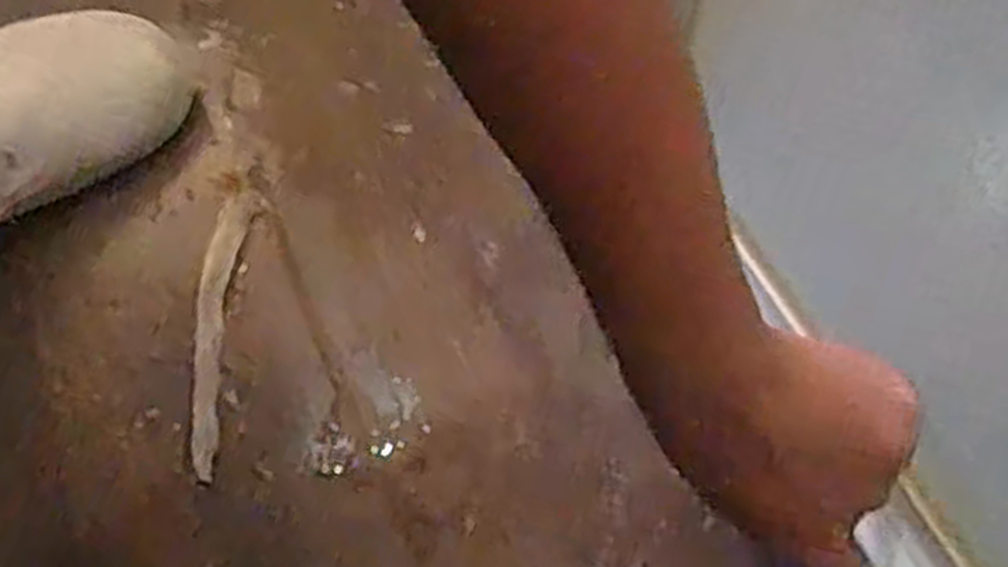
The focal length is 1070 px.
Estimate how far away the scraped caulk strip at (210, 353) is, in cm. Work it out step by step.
Edges: (238, 193), (195, 477)
Real size ≈ 13.5 cm
Apparent size = √((238 - 195)² + (477 - 193)²) = 287 px
Depth = focal length · real size / apparent size = 1070 · 13.5 / 287 = 50.3 cm
